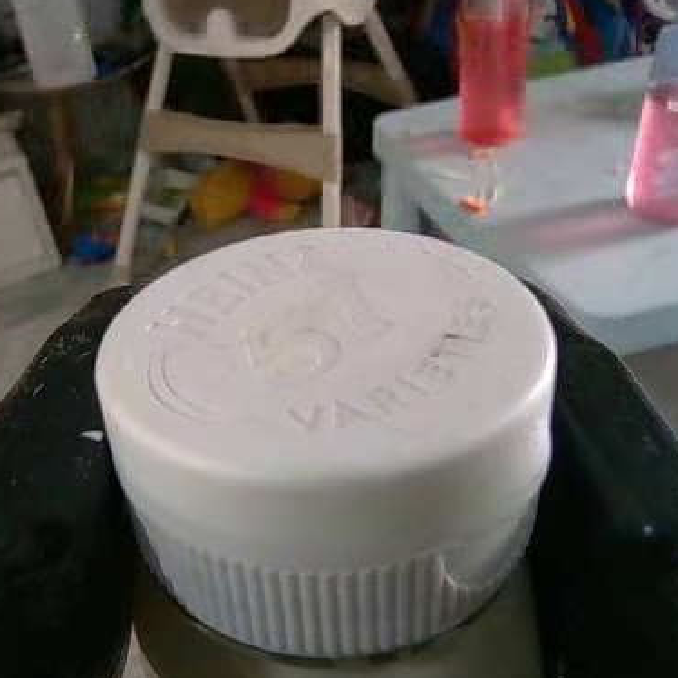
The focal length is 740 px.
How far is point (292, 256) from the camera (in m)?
0.07
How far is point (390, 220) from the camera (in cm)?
100.9
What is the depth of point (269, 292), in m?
0.07
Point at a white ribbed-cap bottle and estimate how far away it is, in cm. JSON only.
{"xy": [321, 392], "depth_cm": 6.0}
